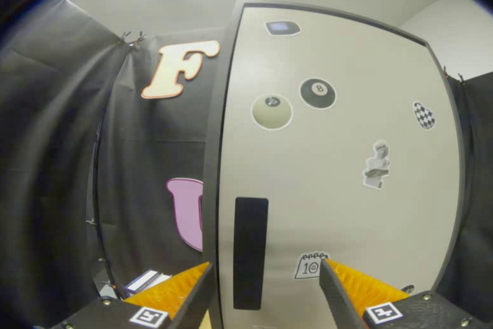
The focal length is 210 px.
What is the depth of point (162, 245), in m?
0.667
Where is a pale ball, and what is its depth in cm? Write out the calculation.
Pixel: (272, 111)
Endpoints: (251, 112), (292, 112)
Size in the image = 292 − 251 = 41 px
Real size ≈ 4.4 cm
Depth = focal length × real size / size in the image = 210 × 4.4 / 41 = 22.5 cm
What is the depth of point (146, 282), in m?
0.458
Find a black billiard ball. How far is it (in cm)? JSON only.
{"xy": [318, 93], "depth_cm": 22.4}
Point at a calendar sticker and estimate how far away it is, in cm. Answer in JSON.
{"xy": [309, 265], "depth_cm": 21.9}
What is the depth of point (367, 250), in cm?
22.9
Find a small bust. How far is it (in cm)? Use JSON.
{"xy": [378, 164], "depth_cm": 23.0}
